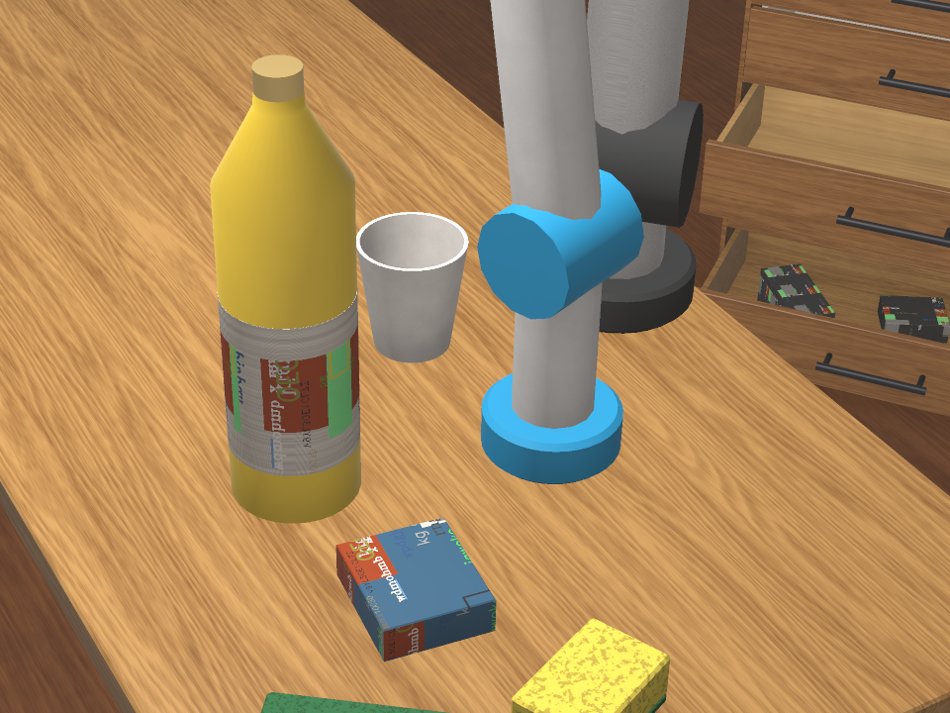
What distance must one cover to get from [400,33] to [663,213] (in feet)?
6.725

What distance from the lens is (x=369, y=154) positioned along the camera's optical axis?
1667 mm

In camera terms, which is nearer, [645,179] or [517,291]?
[517,291]

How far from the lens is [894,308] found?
260.3 cm

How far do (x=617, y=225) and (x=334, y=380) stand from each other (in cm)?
20.6

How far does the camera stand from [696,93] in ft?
10.497

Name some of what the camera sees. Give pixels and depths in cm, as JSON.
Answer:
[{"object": "box", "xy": [415, 588], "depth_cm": 116.8}]

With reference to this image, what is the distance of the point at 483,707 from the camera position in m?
1.123

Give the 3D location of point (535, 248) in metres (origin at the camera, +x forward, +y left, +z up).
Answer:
(1.196, -0.038, 0.068)

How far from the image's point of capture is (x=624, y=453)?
132.6 centimetres

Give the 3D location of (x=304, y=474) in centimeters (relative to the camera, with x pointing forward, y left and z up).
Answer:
(123.5, 11.1, -7.7)

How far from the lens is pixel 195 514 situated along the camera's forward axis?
126.3cm

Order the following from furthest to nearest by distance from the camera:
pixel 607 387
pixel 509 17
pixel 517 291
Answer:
pixel 607 387, pixel 517 291, pixel 509 17

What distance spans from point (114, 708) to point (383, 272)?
0.847 meters

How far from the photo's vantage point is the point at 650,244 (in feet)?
4.709

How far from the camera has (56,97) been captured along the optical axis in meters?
1.745

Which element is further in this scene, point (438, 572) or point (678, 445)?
point (678, 445)

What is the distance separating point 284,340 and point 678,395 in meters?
0.340
